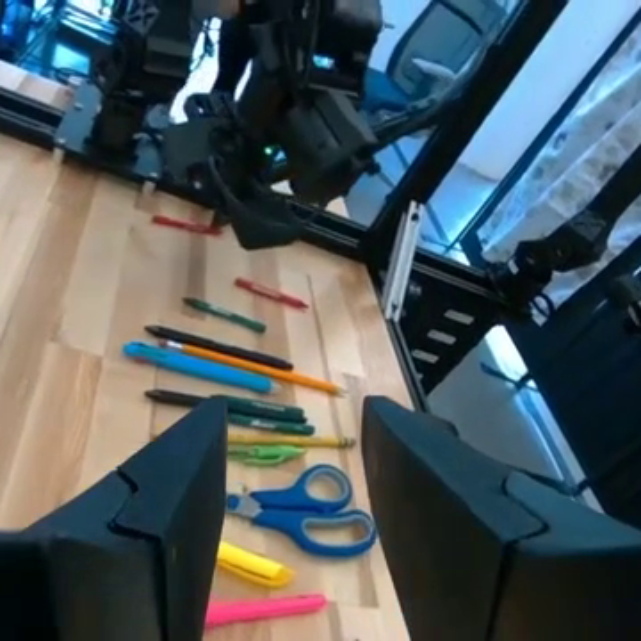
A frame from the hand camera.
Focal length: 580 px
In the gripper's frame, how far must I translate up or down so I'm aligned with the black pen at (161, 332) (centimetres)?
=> 12.4 cm down
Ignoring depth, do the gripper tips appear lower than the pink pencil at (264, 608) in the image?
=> no
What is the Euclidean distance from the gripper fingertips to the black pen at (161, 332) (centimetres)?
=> 41.2 cm
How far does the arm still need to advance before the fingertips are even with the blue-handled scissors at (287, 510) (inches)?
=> 10.2 in
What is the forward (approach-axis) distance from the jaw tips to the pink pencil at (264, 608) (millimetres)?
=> 184 mm
